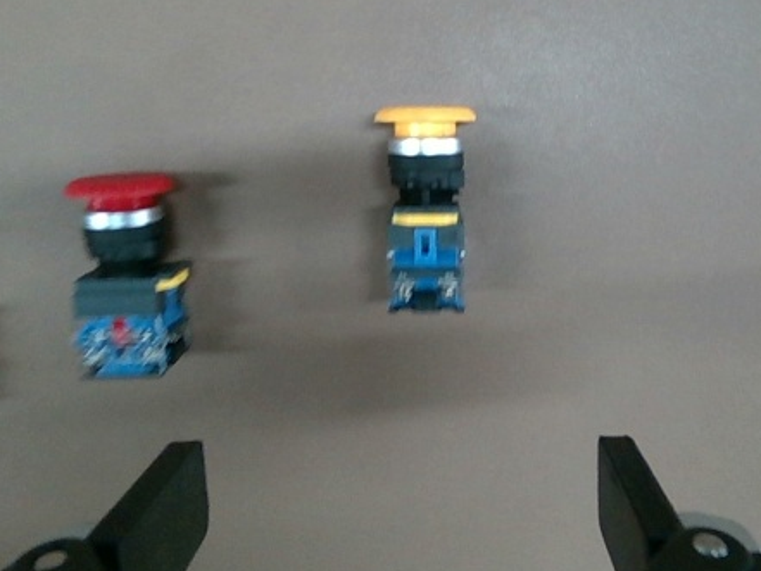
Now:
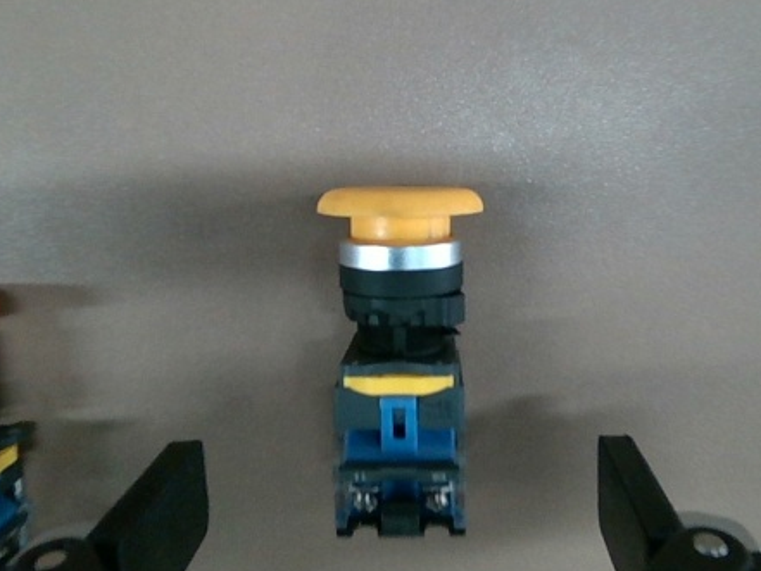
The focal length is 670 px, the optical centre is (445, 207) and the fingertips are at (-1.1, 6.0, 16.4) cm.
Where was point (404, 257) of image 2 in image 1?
[427, 146]
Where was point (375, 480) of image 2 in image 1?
[411, 279]
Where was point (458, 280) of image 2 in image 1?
[460, 162]
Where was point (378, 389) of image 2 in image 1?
[413, 222]
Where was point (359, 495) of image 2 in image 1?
[401, 290]
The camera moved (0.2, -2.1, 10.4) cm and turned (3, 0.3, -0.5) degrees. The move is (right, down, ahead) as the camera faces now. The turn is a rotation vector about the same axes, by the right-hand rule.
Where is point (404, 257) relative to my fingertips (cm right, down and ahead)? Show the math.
Same point in image 1: (427, 146)
Lens distortion: small
With the camera's turn undone = (427, 146) rotated by (-3, -0.3, 0.5) degrees = (424, 181)
Parallax in y = 181 - 257 = -76 px
Pixels from centre = 181 - 207 = -26 px
Depth = (focal length * move down - pixels from centre * move ahead) / parallax = (670 * (-2.1) - (-26) * 10.4) / (-76) = (-1407 - (-270.4)) / (-76) = -1136.6 / (-76) = 15.0 cm
Right of the camera = (x - centre x) * depth / focal length = (404 - 445) * 15.0 / 670 = -0.9 cm
Down from the camera = (y - centre y) * depth / focal length = (257 - 207) * 15.0 / 670 = 1.1 cm
Offset = (right, down, depth) - fingertips = (-0.9, 1.1, 15.0) - (-1.1, 6.0, 16.4) = (0.2, -4.9, -1.4) cm
Would the fingertips close on that exact spot? no
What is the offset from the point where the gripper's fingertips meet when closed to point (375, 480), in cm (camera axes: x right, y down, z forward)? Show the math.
Same point in image 1: (411, 279)
Lens distortion: small
With the camera's turn undone = (411, 279) rotated by (-3, -0.3, 0.5) degrees = (406, 314)
Parallax in y = 314 - 480 = -166 px
Pixels from centre = 314 - 207 = 107 px
Depth = (focal length * move down - pixels from centre * move ahead) / parallax = (670 * (-2.1) - 107 * 10.4) / (-166) = (-1407 - 1112.8) / (-166) = -2519.8 / (-166) = 15.2 cm
Right of the camera = (x - centre x) * depth / focal length = (375 - 445) * 15.2 / 670 = -1.6 cm
Down from the camera = (y - centre y) * depth / focal length = (480 - 207) * 15.2 / 670 = 6.2 cm
Offset = (right, down, depth) - fingertips = (-1.6, 6.2, 15.2) - (-1.1, 6.0, 16.4) = (-0.5, 0.2, -1.2) cm
Would the fingertips close on that exact spot? yes
